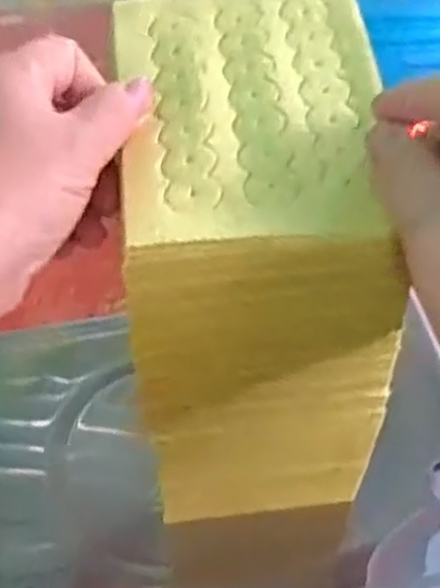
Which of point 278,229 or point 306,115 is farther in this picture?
point 306,115

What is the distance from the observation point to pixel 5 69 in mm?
303

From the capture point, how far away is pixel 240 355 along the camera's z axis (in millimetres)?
348

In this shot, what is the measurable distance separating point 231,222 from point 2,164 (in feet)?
0.28

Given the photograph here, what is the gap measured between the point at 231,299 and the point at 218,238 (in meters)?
0.03

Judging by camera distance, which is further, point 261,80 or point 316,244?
point 261,80

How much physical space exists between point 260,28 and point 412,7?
1.636ft

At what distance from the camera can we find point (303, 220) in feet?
0.99

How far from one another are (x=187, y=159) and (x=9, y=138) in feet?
0.24

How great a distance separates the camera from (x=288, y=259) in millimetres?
304

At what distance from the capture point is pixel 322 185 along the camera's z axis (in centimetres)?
31.2

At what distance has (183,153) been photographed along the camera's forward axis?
32.3cm

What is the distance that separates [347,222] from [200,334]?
7.9cm

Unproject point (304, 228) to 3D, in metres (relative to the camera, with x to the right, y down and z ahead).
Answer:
(0.032, -0.025, 0.300)

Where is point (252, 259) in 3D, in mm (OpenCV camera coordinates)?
(13, -13, 303)

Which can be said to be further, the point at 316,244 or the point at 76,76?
the point at 76,76

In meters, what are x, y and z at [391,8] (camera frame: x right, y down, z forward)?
(0.173, -0.287, 0.798)

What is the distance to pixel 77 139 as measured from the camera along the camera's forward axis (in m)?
0.30

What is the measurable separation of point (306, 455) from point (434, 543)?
9.4cm

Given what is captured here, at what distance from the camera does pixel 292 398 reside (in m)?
0.37

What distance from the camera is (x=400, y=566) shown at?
0.42 m
